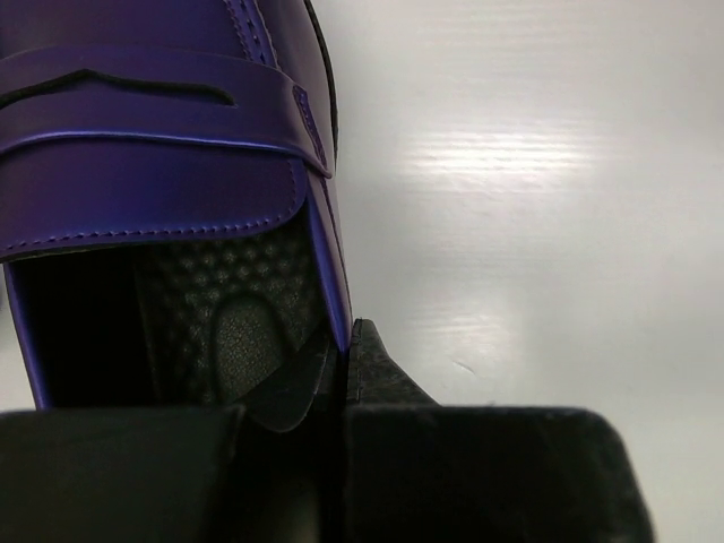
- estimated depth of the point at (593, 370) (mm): 258
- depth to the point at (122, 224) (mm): 95
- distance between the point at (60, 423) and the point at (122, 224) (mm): 72
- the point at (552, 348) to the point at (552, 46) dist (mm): 163
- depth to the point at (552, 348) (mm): 254
